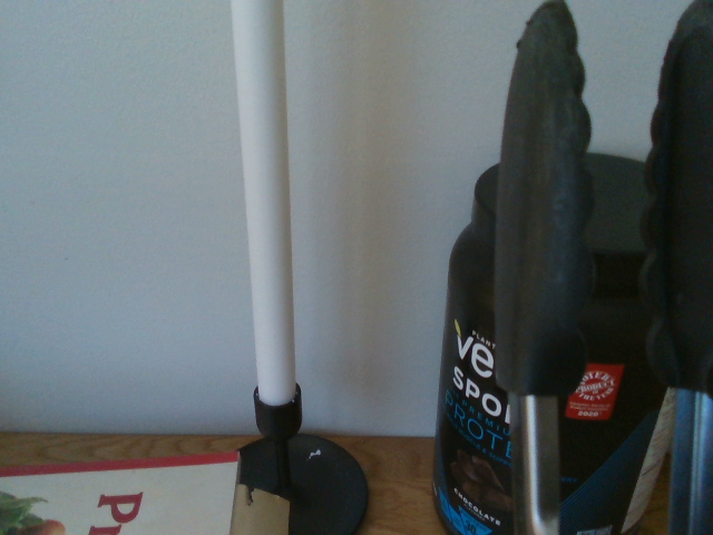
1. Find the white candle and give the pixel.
(263,201)
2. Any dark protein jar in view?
yes
